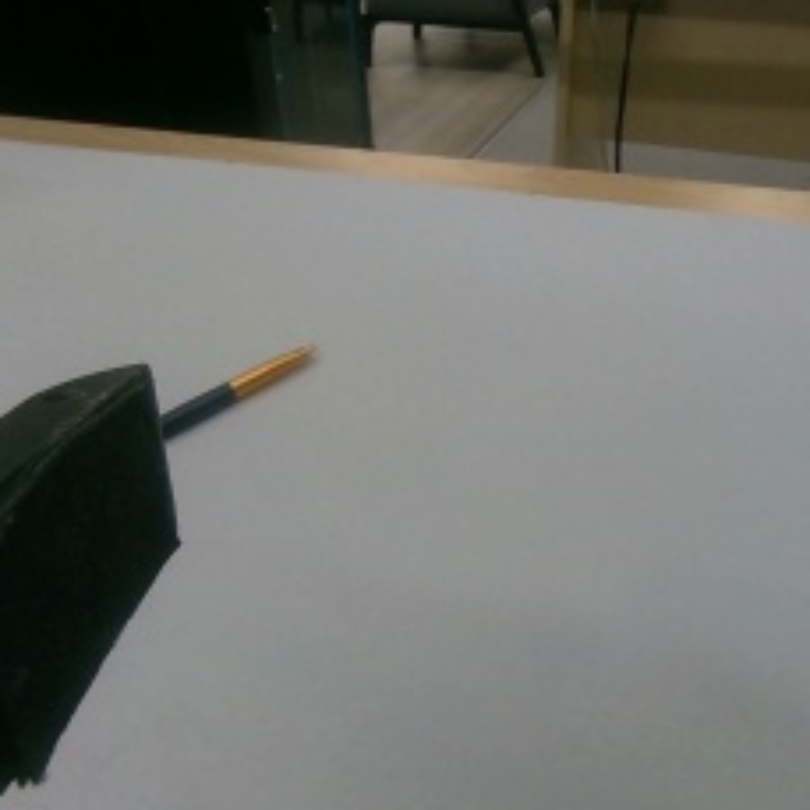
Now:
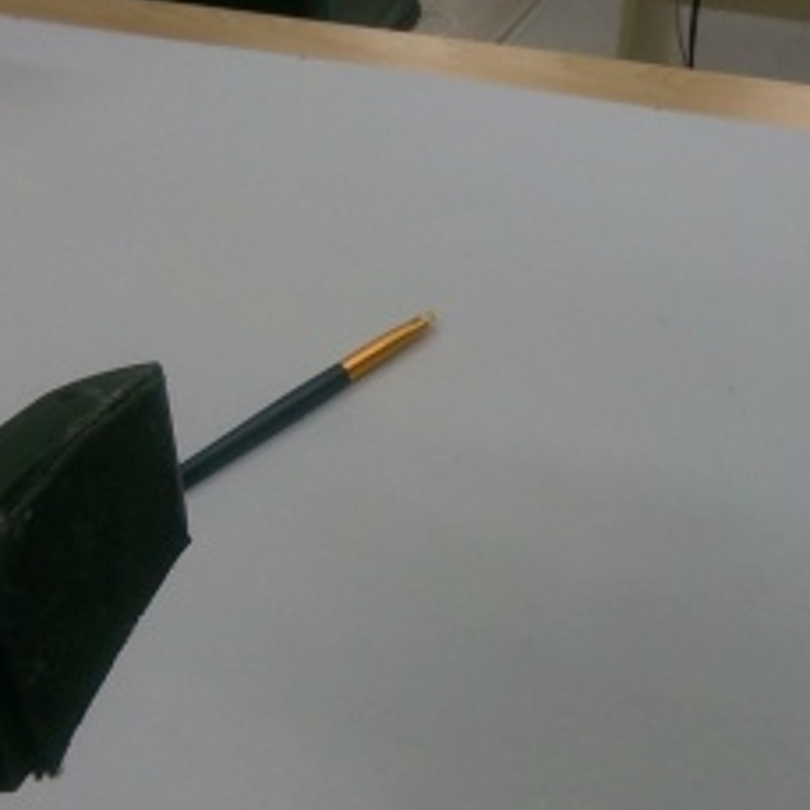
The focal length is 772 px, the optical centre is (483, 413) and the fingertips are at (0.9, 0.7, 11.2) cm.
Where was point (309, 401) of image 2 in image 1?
[194, 416]
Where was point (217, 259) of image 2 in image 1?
[134, 313]
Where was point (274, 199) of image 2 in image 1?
[191, 267]
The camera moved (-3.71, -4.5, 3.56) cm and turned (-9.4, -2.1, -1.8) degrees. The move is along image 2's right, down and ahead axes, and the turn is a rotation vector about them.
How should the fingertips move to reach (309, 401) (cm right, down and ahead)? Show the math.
Same point in image 1: (194, 416)
Lens distortion: small
Without the rotation = (194, 416) rotated by (9.4, 2.1, 1.8) degrees = (224, 280)
Disparity in y = 280 - 401 = -121 px
Pixels from centre = 280 - 413 = -133 px
Depth = (focal length × move down - pixels from centre × move ahead) / disparity = (772 × (-4.5) - (-133) × 3.56) / (-121) = (-3474 - (-473.48)) / (-121) = -3000.52 / (-121) = 24.8 cm
Right of the camera = (x - centre x) × depth / focal length = (309 - 483) × 24.8 / 772 = -5.6 cm
Down from the camera = (y - centre y) × depth / focal length = (401 - 413) × 24.8 / 772 = -0.4 cm
From the fingertips = (right, down, depth) - fingertips = (-5.6, -0.4, 24.8) - (0.9, 0.7, 11.2) = (-6.5, -1.1, 13.6) cm
Between the fingers? no
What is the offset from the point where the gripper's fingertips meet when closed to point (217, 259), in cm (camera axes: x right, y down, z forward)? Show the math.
Same point in image 1: (134, 313)
Lens distortion: small
Without the rotation = (134, 313) rotated by (9.4, 2.1, 1.8) degrees = (161, 172)
Disparity in y = 172 - 259 = -87 px
Pixels from centre = 172 - 413 = -241 px
Depth = (focal length × move down - pixels from centre × move ahead) / disparity = (772 × (-4.5) - (-241) × 3.56) / (-87) = (-3474 - (-857.96)) / (-87) = -2616.04 / (-87) = 30.1 cm
Right of the camera = (x - centre x) × depth / focal length = (217 - 483) × 30.1 / 772 = -10.4 cm
Down from the camera = (y - centre y) × depth / focal length = (259 - 413) × 30.1 / 772 = -6.0 cm
From the fingertips = (right, down, depth) - fingertips = (-10.4, -6.0, 30.1) - (0.9, 0.7, 11.2) = (-11.3, -6.7, 18.9) cm
Between the fingers? no
